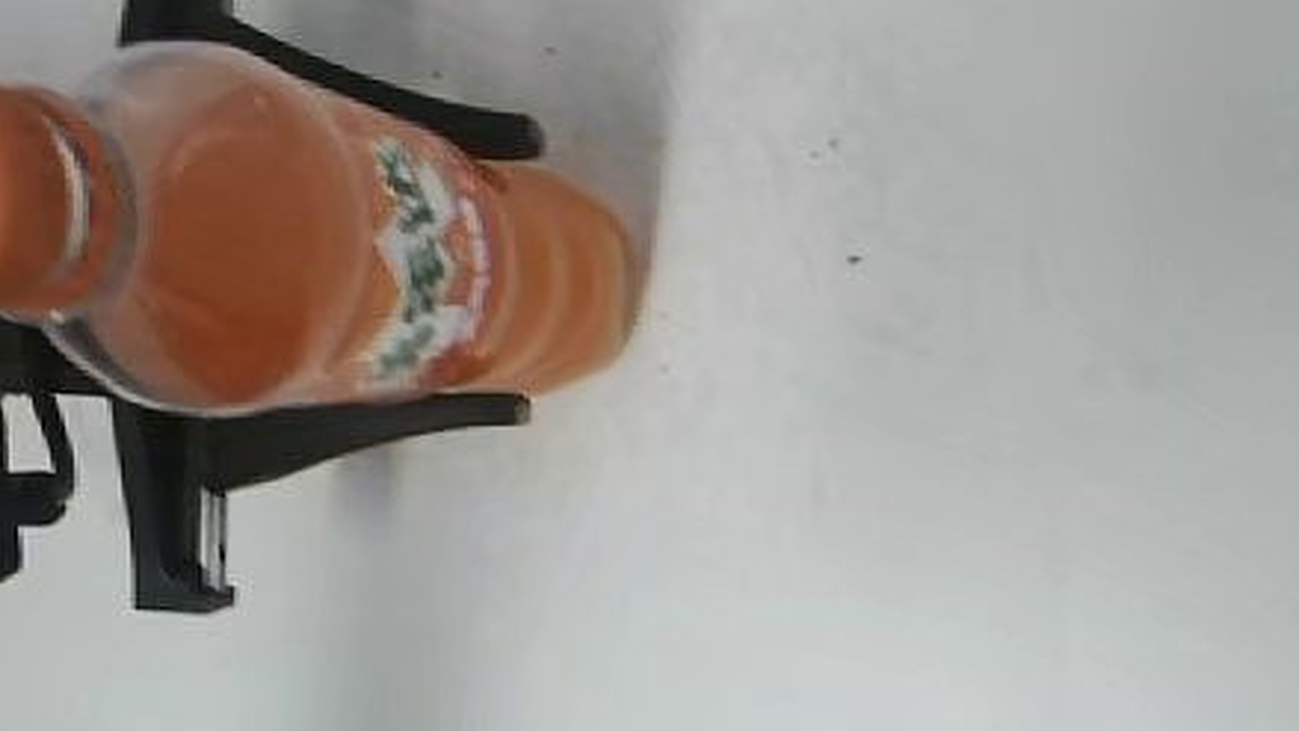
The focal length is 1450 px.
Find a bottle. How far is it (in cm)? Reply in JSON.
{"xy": [226, 238], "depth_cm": 22.1}
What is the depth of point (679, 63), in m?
0.389
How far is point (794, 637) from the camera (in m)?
0.388
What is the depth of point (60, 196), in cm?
19.4
